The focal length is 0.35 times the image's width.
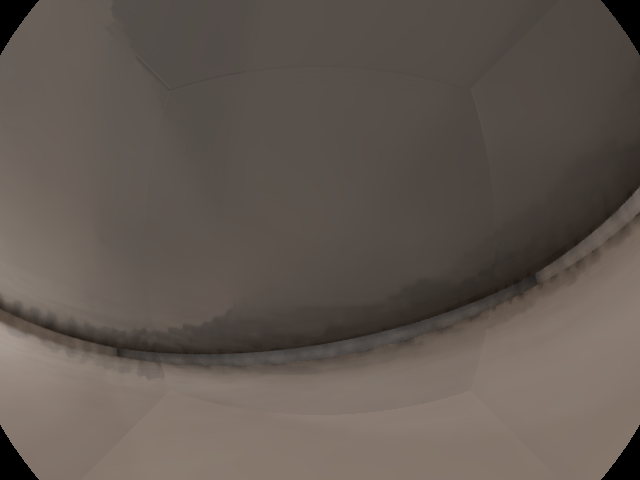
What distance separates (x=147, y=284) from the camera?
0.513 feet

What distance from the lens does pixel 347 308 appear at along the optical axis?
1.149ft

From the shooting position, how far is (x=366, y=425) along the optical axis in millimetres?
65

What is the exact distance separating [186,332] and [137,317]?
16.1 cm

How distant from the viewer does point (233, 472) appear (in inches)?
1.29

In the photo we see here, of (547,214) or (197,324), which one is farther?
(197,324)

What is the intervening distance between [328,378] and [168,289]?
8.31 inches

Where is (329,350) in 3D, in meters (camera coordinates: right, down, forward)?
(0.065, 0.761, 1.405)

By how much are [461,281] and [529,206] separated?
0.269 metres

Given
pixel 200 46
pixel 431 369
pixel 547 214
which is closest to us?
pixel 200 46

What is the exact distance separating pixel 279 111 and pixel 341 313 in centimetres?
37.0

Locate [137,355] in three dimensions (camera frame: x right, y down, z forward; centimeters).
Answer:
(-192.1, 121.6, 155.9)

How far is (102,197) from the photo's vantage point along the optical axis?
6.7cm

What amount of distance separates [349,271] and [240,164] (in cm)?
14.2

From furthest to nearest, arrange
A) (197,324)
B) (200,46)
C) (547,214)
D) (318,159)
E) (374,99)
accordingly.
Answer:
(197,324) > (547,214) > (318,159) > (374,99) > (200,46)

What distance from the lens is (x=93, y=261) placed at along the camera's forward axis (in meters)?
0.108

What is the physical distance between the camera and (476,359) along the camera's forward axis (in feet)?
0.363

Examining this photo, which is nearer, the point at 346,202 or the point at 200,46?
the point at 200,46

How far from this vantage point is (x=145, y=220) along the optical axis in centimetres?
8.9

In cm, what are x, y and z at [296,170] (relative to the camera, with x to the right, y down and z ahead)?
(-0.9, -2.7, 8.4)

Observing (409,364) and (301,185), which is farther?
(409,364)

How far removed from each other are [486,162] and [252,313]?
302 mm

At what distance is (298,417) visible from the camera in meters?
0.090
